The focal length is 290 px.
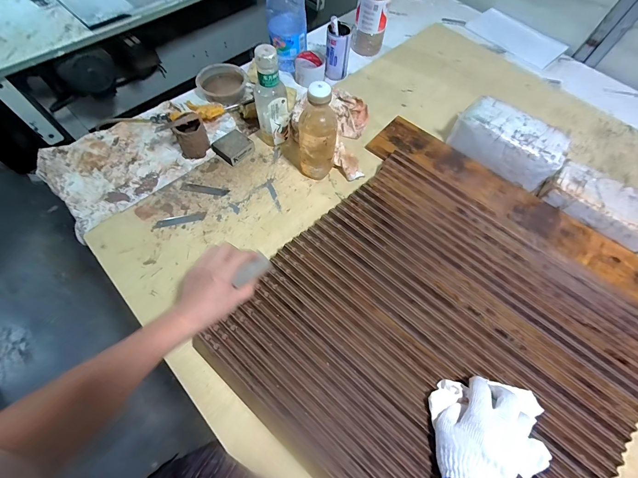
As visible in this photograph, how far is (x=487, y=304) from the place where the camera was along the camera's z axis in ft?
1.597

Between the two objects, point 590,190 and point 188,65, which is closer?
point 590,190

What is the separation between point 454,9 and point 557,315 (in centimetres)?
106.0

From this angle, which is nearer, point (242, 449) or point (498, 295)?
point (242, 449)

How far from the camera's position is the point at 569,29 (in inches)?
36.87

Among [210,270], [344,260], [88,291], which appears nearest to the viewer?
[210,270]

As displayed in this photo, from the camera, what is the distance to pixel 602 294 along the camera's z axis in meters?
0.506

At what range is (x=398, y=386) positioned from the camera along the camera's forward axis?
1.396 feet

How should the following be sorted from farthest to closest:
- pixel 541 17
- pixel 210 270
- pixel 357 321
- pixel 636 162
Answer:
pixel 541 17
pixel 636 162
pixel 357 321
pixel 210 270

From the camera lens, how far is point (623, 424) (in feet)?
1.364

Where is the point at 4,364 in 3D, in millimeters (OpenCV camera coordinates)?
(-1411, 562, 1284)

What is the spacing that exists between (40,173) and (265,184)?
49.9cm

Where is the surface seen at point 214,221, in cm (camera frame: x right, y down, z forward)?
(-21.1, -3.6, 58.1)

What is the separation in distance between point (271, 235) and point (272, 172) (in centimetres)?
15.8

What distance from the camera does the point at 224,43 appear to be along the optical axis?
1535 millimetres

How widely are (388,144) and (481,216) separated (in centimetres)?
26.6

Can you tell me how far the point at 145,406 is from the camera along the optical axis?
3.789 ft

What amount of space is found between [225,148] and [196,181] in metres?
0.096

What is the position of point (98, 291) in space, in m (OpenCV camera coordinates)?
(-1.064, 0.251, 1.379)

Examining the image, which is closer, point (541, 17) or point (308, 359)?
point (308, 359)

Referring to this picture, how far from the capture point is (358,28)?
815 mm

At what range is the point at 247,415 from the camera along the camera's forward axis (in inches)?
17.38

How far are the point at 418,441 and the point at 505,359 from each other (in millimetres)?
190
